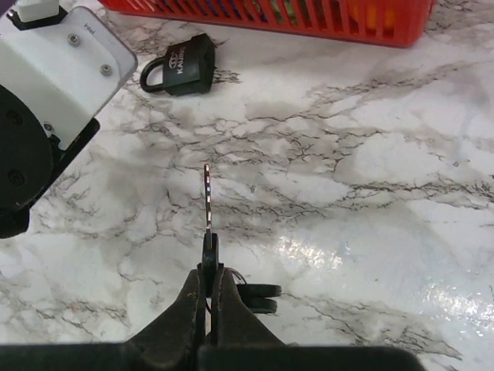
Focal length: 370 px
Is the black padlock more than 100 millimeters wide, edge to edge?

No

What's the distance from my viewpoint to the black padlock (millimeters)? No need to be exact.

380 millimeters

